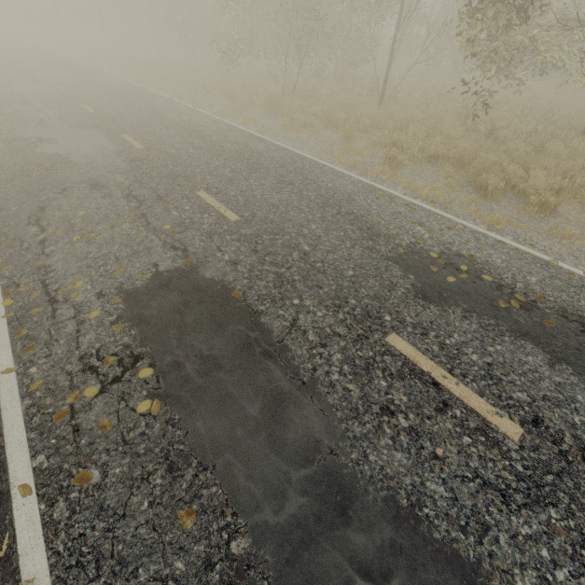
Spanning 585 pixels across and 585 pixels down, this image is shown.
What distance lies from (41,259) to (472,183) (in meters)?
9.42

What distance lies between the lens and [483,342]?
11.7 ft

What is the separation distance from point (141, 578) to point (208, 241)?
13.5 feet

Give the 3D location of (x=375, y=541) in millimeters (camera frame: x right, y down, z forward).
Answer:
(616, 1848, 2221)

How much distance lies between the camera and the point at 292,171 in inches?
294

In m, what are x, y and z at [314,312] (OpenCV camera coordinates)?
(0.29, 0.25, 3.88)

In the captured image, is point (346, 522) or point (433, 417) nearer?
point (346, 522)

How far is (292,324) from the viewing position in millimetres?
3727

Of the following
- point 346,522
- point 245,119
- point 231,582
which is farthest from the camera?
point 245,119

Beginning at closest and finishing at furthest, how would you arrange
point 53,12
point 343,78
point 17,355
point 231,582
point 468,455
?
point 231,582 < point 468,455 < point 17,355 < point 343,78 < point 53,12

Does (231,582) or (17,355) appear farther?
(17,355)

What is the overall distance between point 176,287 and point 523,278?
5190 mm

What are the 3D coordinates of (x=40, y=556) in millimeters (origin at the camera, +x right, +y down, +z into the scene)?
(-1849, 1938, 2209)

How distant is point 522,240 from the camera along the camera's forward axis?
5.72m

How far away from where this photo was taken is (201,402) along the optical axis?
301cm

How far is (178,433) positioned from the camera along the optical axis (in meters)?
2.80

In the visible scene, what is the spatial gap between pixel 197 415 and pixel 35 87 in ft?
63.7

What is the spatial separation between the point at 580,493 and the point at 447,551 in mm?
1287

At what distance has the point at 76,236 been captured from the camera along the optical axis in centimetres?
512

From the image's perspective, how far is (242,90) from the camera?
1431 centimetres

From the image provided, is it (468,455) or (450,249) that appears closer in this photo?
(468,455)

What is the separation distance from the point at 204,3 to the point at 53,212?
22.2 metres

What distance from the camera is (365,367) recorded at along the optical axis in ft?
10.8
